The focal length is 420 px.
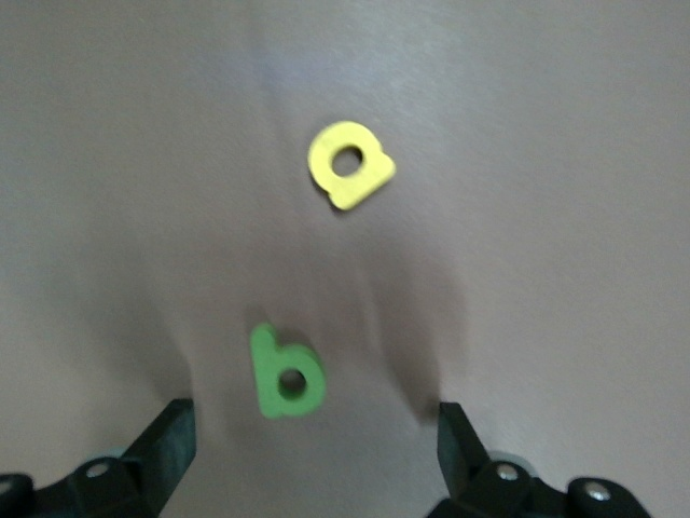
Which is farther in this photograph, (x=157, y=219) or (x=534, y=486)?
(x=157, y=219)

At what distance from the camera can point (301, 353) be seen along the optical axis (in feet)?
0.478

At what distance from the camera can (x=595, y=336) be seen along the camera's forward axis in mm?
152

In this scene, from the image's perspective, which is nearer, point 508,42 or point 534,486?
point 534,486

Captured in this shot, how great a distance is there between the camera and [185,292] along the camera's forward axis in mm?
150

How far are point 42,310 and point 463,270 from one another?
153 millimetres

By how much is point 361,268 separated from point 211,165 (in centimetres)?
6.4

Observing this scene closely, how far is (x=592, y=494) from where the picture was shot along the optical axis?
9.5cm

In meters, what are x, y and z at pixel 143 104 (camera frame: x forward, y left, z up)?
(0.144, 0.071, 0.054)

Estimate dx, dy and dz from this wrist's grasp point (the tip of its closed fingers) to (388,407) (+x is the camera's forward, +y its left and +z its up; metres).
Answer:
(-0.009, -0.026, 0.005)

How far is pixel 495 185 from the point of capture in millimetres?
147

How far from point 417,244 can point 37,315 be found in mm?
141

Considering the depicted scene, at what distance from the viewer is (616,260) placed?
5.90 inches

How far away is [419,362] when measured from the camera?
0.153 m

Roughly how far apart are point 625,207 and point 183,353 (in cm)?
16.8

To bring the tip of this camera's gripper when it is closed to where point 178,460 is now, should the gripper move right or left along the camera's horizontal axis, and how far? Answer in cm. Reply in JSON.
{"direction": "left", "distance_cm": 4.5}

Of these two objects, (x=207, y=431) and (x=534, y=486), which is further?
(x=207, y=431)

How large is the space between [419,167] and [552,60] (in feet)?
0.192

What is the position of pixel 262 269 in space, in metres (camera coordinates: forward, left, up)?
(0.149, 0.030, -0.003)

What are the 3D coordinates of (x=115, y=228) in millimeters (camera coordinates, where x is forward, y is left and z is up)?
(148, 83, 12)

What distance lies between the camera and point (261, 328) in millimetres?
146

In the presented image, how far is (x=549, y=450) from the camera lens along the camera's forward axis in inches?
6.15

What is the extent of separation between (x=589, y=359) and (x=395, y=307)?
0.246 feet

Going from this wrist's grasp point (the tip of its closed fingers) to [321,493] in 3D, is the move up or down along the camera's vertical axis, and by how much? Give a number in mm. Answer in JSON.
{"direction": "down", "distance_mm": 29}

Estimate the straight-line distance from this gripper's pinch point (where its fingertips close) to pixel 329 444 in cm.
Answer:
1.3
